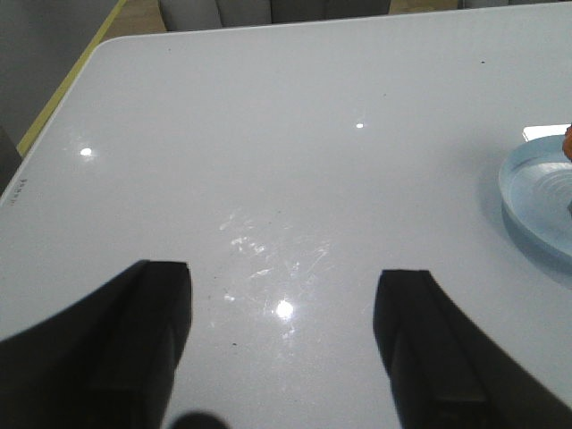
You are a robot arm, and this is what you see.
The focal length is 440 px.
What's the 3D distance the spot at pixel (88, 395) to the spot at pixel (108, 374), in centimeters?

0.4 cm

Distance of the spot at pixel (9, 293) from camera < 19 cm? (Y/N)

N

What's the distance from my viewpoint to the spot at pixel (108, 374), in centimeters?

7.7 cm

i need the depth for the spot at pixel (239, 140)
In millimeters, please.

561 mm

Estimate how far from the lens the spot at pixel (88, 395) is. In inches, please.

2.9 in

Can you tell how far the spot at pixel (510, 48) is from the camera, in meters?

0.660 m

